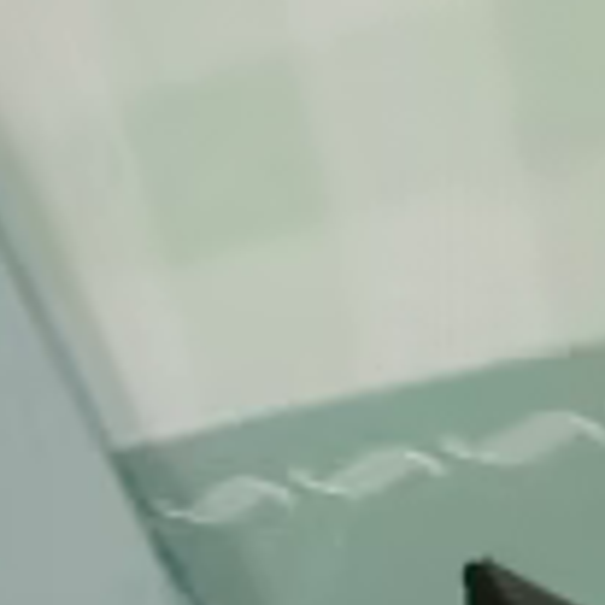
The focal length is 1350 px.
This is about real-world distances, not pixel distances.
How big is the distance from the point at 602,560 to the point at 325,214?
0.109 meters

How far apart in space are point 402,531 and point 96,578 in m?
0.087

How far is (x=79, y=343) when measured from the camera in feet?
1.120

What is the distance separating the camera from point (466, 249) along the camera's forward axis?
0.311 m

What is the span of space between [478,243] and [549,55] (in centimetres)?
4.4

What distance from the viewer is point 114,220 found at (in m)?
0.328

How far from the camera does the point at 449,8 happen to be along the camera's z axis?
0.993ft

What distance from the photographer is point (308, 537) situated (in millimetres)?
349

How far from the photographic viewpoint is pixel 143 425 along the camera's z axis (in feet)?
1.140

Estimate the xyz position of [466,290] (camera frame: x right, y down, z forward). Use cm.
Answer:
(3.8, -0.3, 31.7)

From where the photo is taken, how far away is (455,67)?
0.302m

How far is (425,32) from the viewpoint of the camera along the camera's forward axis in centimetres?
30.4

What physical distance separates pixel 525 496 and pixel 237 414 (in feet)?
0.242

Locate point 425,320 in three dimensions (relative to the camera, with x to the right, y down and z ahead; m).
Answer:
(0.029, 0.004, 0.320)

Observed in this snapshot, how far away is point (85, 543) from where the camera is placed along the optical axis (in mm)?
363

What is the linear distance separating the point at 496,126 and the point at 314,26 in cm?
4.7

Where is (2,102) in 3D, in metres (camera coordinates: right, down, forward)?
(-0.073, -0.049, 0.327)

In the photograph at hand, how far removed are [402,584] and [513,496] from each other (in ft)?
0.125
